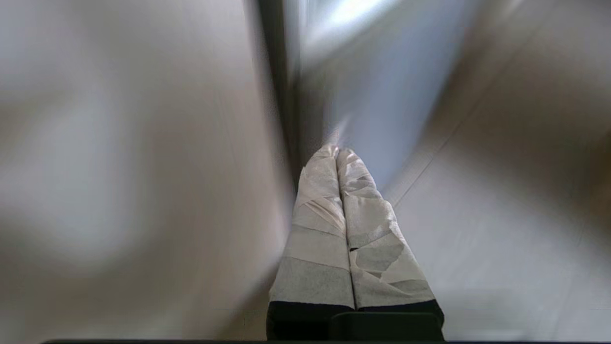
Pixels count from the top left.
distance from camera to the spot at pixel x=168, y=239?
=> 0.423 m
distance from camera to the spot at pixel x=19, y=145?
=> 0.221 m
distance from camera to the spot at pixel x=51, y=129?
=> 0.235 m
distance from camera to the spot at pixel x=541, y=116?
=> 1.355 m
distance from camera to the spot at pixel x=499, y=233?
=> 1.103 m
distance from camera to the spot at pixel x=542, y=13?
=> 1.684 m
